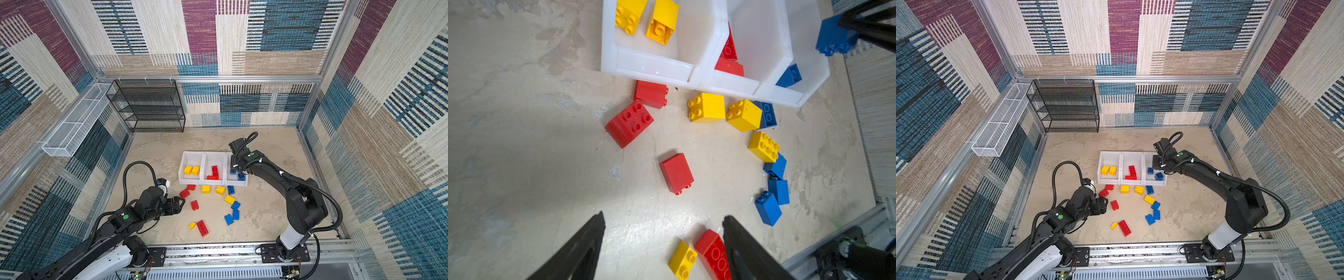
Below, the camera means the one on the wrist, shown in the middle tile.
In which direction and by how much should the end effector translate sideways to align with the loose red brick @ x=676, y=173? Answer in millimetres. 13 mm to the right, roughly.
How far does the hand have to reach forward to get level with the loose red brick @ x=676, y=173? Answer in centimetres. That'd be 9.3 cm.
